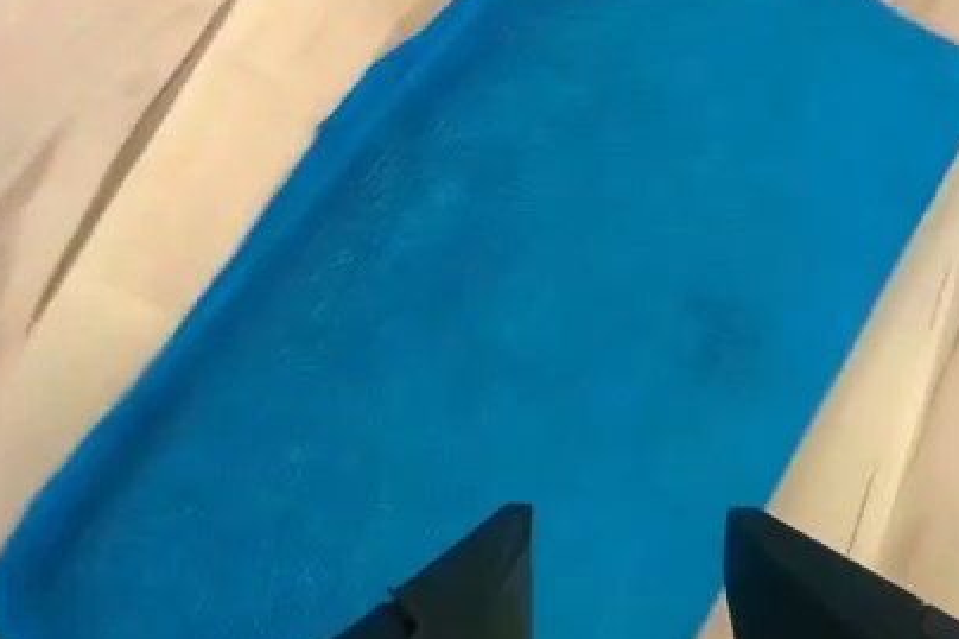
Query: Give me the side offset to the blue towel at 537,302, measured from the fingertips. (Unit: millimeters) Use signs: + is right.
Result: -17
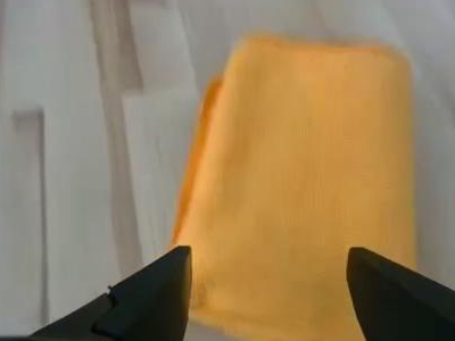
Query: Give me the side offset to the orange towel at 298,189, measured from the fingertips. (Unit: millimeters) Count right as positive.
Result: +15
